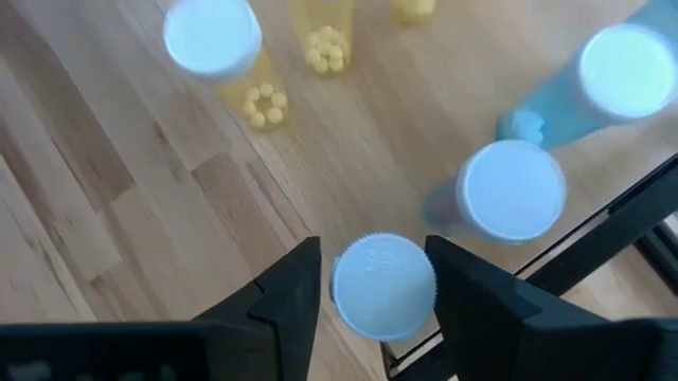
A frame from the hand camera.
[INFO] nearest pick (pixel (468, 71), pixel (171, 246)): Pixel (468, 71).
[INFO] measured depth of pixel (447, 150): 5.9 inches.
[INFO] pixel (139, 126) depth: 12.0 inches.
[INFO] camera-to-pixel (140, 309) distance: 11.2 inches.
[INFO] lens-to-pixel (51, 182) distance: 11.8 inches.
